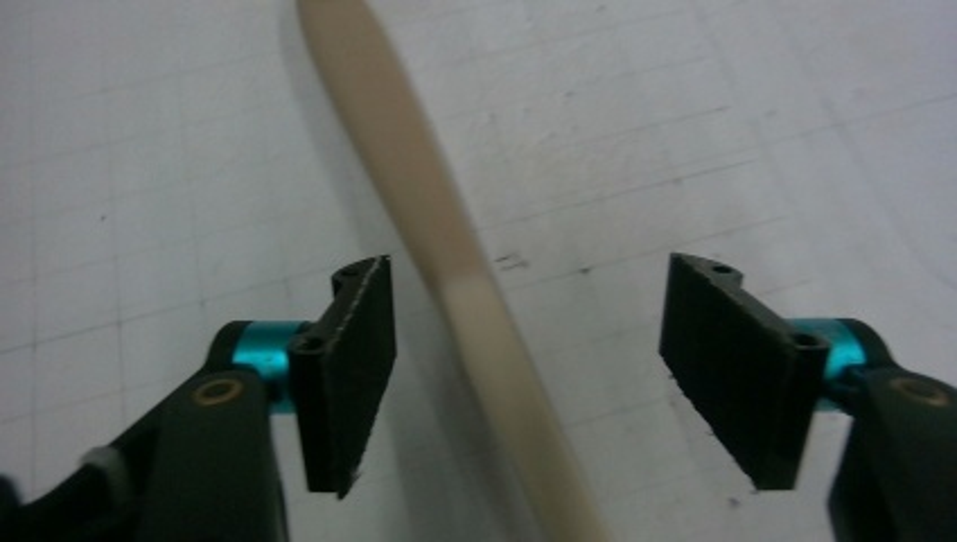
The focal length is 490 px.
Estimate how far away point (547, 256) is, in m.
0.140
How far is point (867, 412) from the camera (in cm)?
6.0
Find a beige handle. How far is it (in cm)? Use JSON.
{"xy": [353, 57], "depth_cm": 15.5}
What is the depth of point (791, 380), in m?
0.067
